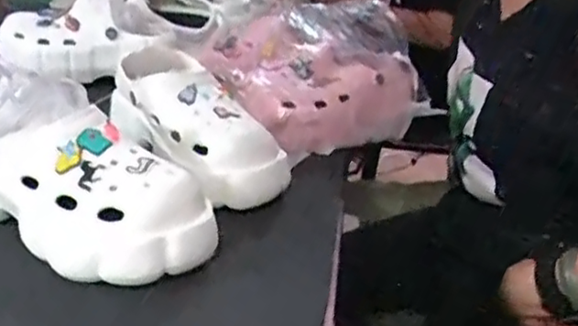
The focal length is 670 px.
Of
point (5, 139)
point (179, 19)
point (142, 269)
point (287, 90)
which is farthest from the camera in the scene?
point (179, 19)

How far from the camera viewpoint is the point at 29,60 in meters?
0.917

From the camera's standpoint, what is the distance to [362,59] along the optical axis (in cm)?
90.2

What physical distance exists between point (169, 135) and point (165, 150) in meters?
0.019

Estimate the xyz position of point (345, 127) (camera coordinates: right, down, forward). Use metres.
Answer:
(0.070, -0.044, 0.828)

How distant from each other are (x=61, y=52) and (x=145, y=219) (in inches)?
19.88

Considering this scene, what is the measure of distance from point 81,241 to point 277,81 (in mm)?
374

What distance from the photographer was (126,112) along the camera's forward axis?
0.748 m

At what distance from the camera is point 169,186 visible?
1.765 feet

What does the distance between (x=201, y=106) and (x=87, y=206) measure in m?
0.198

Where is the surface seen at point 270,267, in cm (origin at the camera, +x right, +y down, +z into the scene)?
(-1.9, 10.6, 67.7)

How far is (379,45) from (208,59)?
236 millimetres

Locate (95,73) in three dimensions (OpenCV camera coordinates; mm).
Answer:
(-273, -126, 948)

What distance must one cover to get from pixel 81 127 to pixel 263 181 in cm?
17.8

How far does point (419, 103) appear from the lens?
3.074ft

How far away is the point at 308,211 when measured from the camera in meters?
0.725

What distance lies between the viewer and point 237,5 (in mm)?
1278

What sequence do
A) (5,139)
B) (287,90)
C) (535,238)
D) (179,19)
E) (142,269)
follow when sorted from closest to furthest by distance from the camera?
(142,269) → (5,139) → (287,90) → (535,238) → (179,19)

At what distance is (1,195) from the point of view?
55.4cm

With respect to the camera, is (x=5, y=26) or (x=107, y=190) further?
(x=5, y=26)

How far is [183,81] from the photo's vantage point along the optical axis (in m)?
0.717

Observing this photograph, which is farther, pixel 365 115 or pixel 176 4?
pixel 176 4

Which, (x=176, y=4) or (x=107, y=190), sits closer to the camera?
(x=107, y=190)
